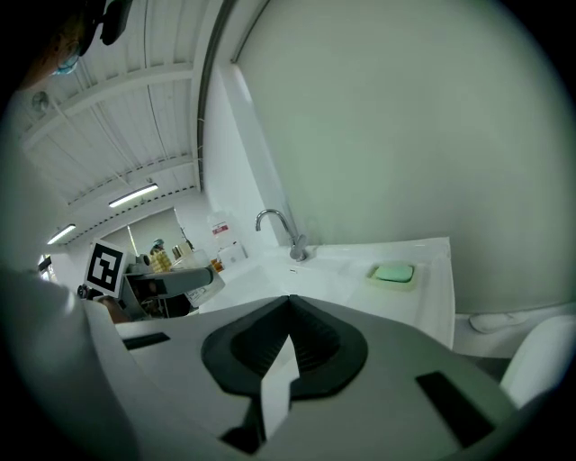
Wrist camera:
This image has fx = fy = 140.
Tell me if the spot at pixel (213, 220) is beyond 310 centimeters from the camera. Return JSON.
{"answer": false}
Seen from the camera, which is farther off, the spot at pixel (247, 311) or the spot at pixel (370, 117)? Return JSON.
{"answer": "spot at pixel (370, 117)"}
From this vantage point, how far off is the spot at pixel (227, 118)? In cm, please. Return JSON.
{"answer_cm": 82.8}
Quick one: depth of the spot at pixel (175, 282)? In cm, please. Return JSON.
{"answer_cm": 13.3}
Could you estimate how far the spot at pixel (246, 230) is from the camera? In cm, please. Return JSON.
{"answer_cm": 129.2}
